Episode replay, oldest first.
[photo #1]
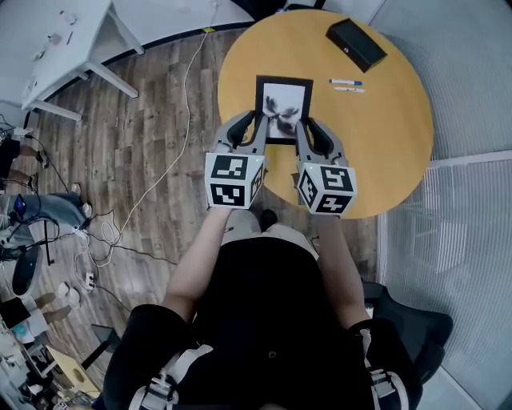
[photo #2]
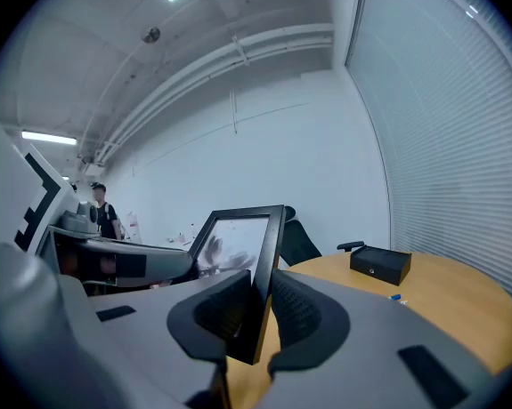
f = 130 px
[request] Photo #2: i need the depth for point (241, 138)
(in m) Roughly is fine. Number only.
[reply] 1.7
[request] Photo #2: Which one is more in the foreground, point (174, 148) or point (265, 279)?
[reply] point (265, 279)
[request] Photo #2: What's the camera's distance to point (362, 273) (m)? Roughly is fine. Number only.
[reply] 0.5
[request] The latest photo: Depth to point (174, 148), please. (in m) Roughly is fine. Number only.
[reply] 2.0
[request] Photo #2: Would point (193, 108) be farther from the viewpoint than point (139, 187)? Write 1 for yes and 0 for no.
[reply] 0
